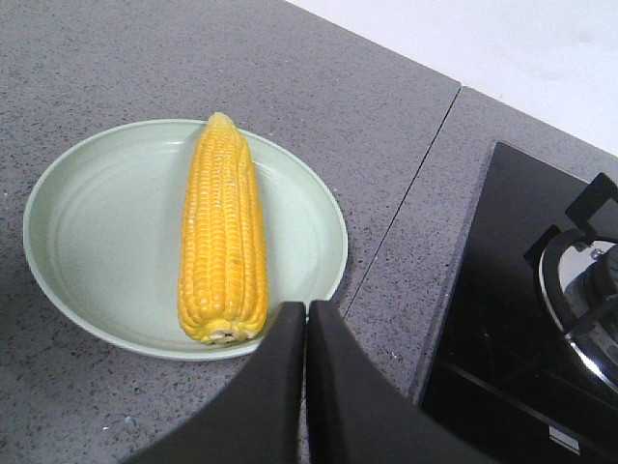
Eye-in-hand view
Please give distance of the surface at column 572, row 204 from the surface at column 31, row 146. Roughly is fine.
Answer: 18 in
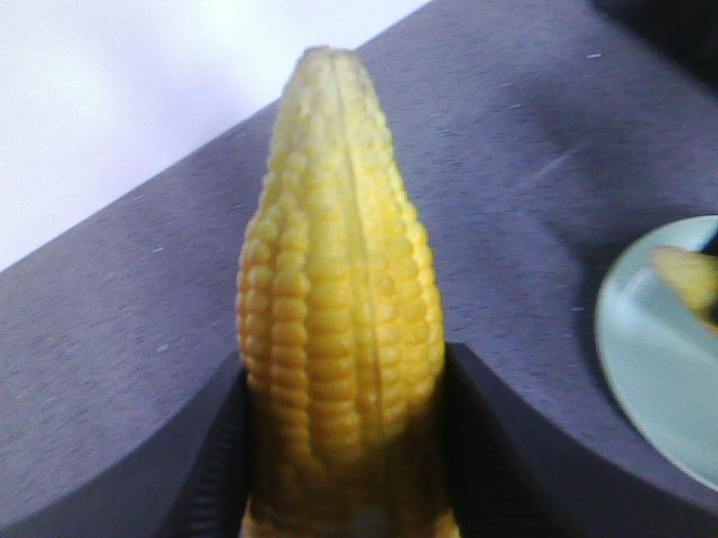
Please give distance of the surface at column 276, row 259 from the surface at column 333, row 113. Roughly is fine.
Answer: 1 in
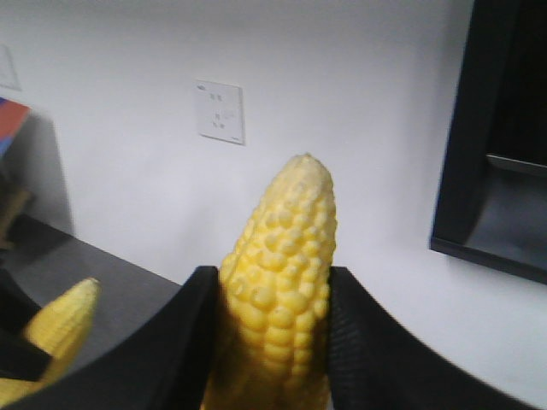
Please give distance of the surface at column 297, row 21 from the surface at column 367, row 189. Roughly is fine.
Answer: 9 in
